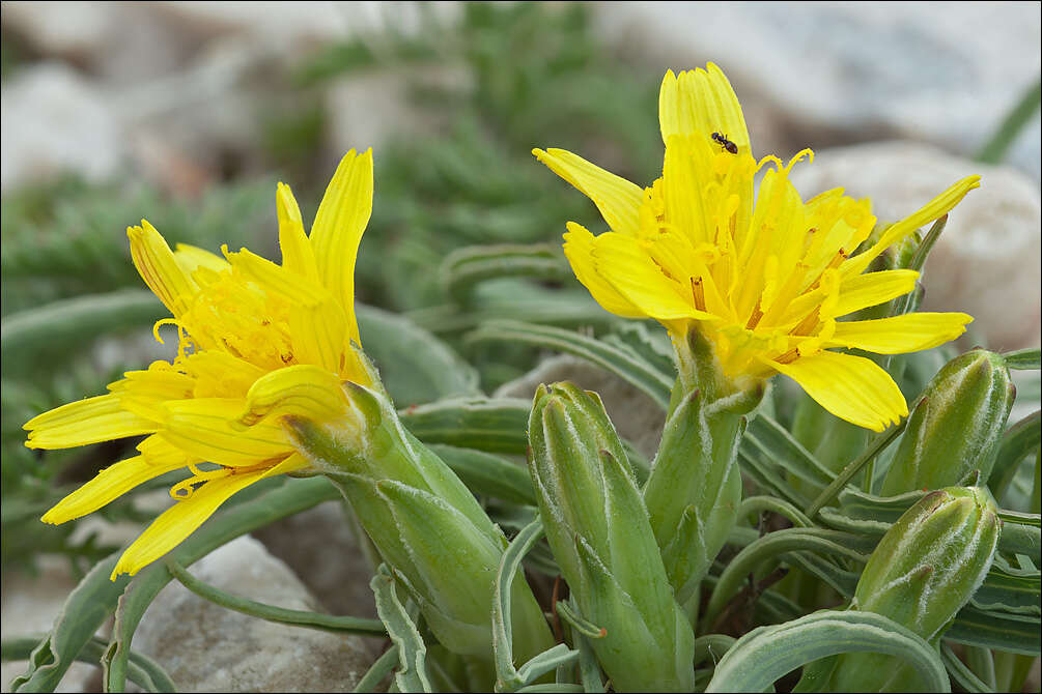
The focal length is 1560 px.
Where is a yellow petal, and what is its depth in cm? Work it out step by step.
Position in the image: (344, 229)
Edge pixels: (350, 337), (353, 150)
Apparent size = √((353 - 350)² + (337 - 150)²) = 187 px
Physical size ≈ 1.6 cm
Distance from the camera = focal length · physical size / apparent size = 1560 · 1.6 / 187 = 13.3 cm
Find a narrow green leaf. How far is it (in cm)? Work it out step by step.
Position in the image: (274, 611)
Edge pixels: (168, 569), (385, 634)
Apparent size = √((385 - 168)² + (634 - 569)²) = 227 px
Physical size ≈ 2.0 cm
Distance from the camera = focal length · physical size / apparent size = 1560 · 2.0 / 227 = 13.7 cm
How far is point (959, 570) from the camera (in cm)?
11.9
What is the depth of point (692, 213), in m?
0.126
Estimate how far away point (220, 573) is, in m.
0.167
